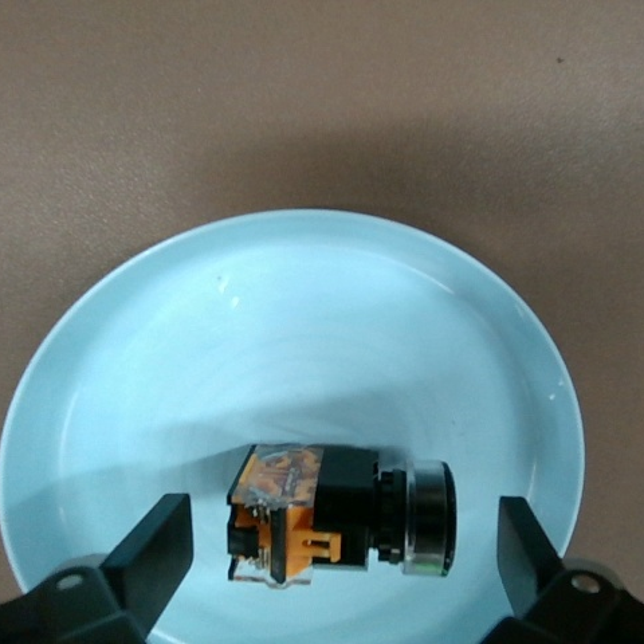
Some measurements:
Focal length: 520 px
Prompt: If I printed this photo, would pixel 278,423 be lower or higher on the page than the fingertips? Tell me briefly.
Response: In the photo, pixel 278,423 appears higher than the fingertips.

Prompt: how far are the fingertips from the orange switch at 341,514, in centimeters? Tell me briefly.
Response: 1.8 centimeters, roughly.

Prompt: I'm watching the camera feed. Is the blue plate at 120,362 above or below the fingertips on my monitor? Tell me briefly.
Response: The blue plate at 120,362 appears above the fingertips in the 2D image.

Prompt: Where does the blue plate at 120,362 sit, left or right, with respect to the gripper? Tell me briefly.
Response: Left, as far as I can tell.

